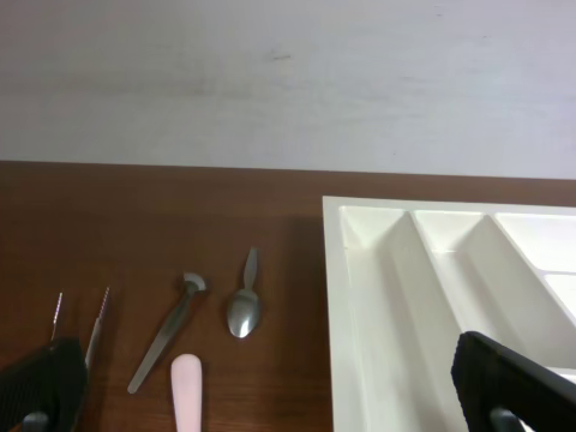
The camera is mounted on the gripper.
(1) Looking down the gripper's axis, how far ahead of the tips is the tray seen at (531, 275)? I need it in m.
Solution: 0.200 m ahead.
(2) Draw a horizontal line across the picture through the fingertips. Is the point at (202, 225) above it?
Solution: Yes.
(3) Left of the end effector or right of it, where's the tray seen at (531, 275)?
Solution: The tray seen at (531, 275)? right.
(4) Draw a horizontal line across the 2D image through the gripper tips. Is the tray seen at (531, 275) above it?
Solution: Yes.
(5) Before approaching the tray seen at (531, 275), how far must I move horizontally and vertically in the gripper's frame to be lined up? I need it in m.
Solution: Move 0.217 m right and 0.115 m down.
